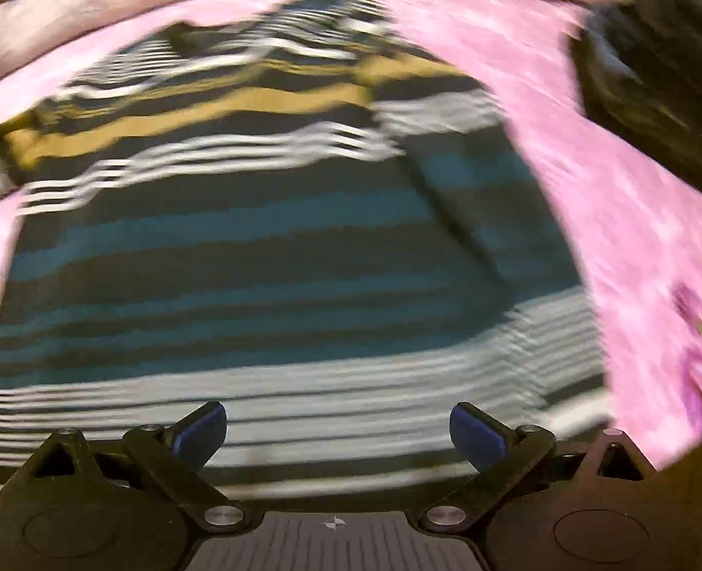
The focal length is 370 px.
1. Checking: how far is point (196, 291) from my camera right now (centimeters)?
Roughly 25.3 cm
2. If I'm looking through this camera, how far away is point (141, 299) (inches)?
Roughly 9.7 in
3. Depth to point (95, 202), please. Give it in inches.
Roughly 10.7 in
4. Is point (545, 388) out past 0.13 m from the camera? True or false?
True
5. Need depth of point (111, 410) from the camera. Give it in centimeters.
Roughly 21.3 cm
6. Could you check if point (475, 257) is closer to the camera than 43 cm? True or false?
True
